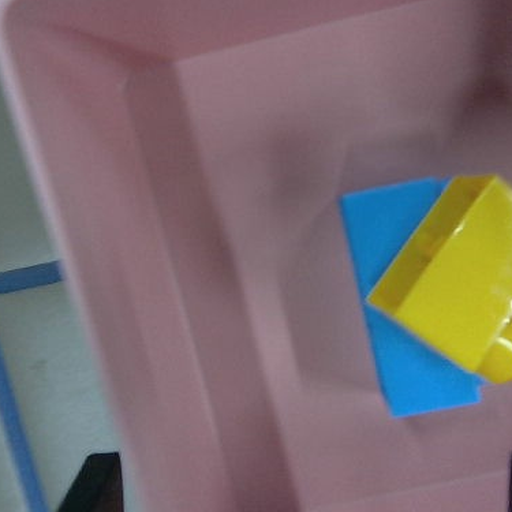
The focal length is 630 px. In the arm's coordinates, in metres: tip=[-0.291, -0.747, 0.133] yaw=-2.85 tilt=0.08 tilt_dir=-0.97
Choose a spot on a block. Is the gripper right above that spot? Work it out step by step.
Block: pixel (419, 381)
Going straight down, the gripper lands at: (306, 342)
Offset right in the image: about 0.046 m
Offset up in the image: about -0.010 m
Image right, in the arm's axes = (cos(yaw), sin(yaw)) = (cos(-2.85), sin(-2.85)) = (-0.958, -0.287)
Image up, in the arm's axes = (-sin(yaw), cos(yaw)) = (0.287, -0.958)
Move = offset right * image right + offset up * image up = 0.046 * (-0.958, -0.287) + (-0.010) * (0.287, -0.958) = (-0.047, -0.004) m
New position = tip + move = (-0.291, -0.747) + (-0.047, -0.004) = (-0.338, -0.751) m
Distance to move = sqrt((-0.047)^2 + (-0.004)^2) = 0.047 m
Lined up (within 0.02 m)? 0.047 >= 0.02, so no
